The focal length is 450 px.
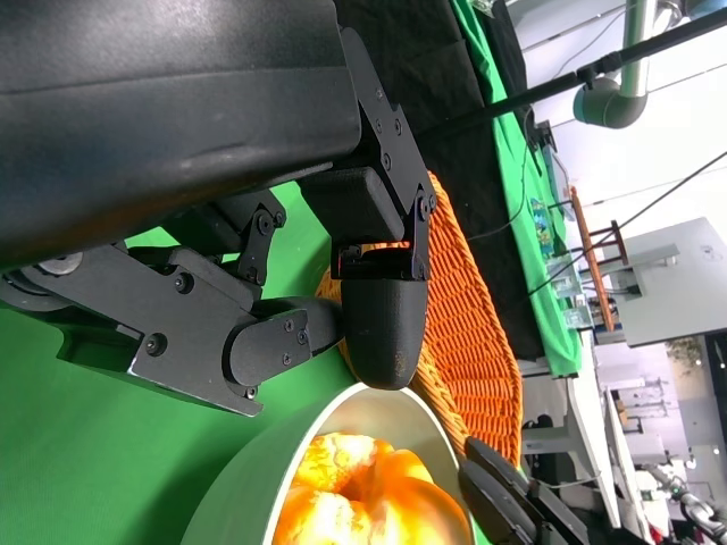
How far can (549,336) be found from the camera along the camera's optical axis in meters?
1.00

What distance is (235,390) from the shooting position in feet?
0.32

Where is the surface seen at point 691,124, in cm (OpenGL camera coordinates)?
(124.9, 58.4, -171.3)

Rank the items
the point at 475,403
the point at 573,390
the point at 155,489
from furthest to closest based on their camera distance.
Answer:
the point at 573,390 > the point at 475,403 > the point at 155,489

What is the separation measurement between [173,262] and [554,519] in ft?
0.84

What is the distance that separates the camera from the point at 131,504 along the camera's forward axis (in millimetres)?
198

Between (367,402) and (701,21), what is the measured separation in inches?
30.61

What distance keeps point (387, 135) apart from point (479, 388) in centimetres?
42.2

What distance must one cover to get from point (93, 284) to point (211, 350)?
28mm

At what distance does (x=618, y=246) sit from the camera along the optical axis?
1216 millimetres

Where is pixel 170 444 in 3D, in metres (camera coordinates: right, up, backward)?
(-0.101, -0.086, -0.221)

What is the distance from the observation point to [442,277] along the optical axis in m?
0.47

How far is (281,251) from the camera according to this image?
0.33 m

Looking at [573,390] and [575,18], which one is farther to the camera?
[575,18]

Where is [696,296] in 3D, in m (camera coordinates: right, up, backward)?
(0.957, -0.069, -1.290)

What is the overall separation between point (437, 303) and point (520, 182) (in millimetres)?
552

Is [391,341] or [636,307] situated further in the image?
[636,307]

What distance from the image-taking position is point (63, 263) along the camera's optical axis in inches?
2.58

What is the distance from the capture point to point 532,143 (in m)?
1.19

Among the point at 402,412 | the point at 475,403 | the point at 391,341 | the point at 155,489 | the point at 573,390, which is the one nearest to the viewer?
the point at 391,341

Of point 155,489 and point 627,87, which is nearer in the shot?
point 155,489

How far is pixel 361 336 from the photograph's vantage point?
127 millimetres

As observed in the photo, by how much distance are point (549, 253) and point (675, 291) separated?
0.63 meters
